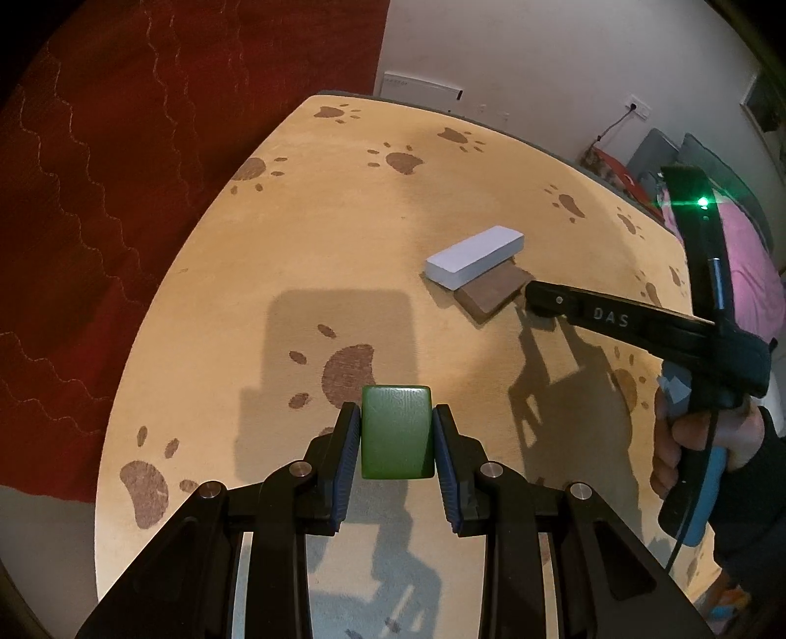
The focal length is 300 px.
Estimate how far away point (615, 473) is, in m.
0.18
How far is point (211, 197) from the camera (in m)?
0.22
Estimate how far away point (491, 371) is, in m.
0.20
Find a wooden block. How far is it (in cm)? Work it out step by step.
Location: (490, 291)
Edge pixels: (482, 274), (506, 303)
Size in the image = sqrt((506 - 482)^2 + (303 - 274)^2) = 38 px
True size: about 2.7 cm
Depth = focal length * true size / size in the image = 300 * 2.7 / 38 = 21.3 cm
